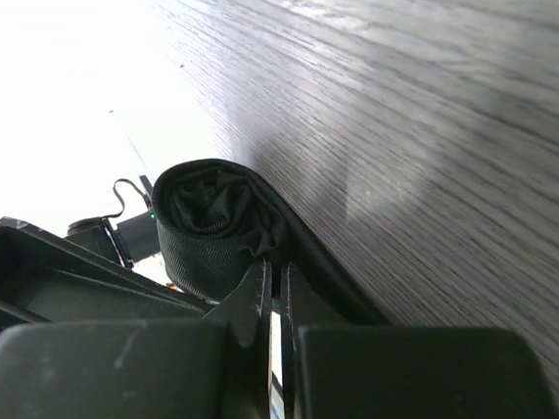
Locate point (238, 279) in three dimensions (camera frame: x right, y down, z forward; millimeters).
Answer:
(-15, 26, 140)

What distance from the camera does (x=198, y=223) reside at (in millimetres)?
148

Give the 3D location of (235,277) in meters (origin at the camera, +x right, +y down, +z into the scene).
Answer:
(-0.016, 0.025, 0.140)

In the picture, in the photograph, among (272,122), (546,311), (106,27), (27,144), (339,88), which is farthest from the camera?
(27,144)

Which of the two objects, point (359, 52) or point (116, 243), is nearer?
point (359, 52)

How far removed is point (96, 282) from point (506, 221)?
0.387ft

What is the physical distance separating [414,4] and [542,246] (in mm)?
43

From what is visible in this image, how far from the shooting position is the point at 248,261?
0.137 meters

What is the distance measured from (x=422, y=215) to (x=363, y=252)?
1.16 inches

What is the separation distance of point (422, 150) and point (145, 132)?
393 millimetres

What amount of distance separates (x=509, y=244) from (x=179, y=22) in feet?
0.520

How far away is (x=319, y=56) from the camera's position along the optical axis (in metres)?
0.089

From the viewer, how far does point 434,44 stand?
6.1 cm

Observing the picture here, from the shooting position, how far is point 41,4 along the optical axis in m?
0.582

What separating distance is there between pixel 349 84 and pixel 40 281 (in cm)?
11.2

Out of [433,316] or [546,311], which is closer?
[546,311]

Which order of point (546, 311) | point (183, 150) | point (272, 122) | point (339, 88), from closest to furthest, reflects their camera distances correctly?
point (546, 311), point (339, 88), point (272, 122), point (183, 150)

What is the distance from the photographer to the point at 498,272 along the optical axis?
67mm

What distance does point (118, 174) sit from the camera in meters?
0.827

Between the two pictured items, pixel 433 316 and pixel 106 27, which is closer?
pixel 433 316

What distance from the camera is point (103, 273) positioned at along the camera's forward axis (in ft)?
0.407

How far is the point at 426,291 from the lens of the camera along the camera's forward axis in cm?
8.7

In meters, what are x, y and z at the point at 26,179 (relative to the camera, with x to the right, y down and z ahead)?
(-0.477, -0.056, 0.728)
